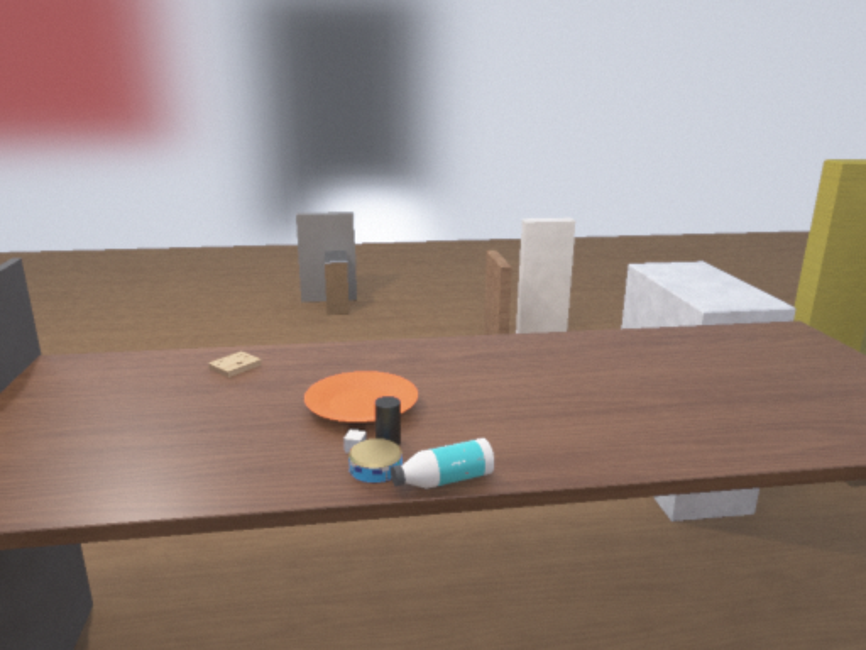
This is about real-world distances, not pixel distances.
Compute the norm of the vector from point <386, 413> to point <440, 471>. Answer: 156 millimeters
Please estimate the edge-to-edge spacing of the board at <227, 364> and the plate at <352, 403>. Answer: 194 millimeters
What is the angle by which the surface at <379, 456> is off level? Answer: 2 deg
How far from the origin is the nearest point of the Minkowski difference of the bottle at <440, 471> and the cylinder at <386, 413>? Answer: 93 millimeters
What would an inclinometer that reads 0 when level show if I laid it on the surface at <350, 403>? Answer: 0 deg
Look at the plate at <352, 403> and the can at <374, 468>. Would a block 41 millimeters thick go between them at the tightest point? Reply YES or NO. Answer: YES
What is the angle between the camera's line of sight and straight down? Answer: 70 deg
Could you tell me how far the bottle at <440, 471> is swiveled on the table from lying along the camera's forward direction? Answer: 67 deg
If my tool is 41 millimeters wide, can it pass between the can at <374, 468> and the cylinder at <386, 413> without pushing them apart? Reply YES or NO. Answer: NO
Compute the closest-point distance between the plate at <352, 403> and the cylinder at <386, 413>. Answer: 26 millimeters
